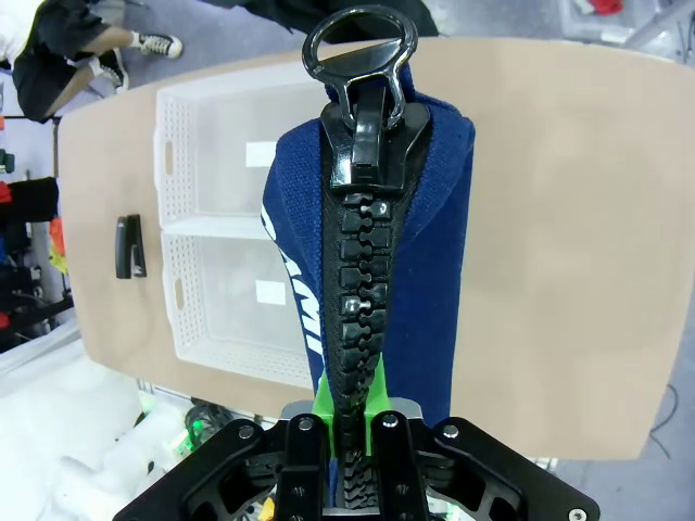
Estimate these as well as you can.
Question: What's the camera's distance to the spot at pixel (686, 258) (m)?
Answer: ~0.391 m

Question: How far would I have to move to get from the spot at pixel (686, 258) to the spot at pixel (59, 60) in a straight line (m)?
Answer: ~2.228 m

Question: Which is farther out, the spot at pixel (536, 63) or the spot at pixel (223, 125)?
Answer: the spot at pixel (223, 125)

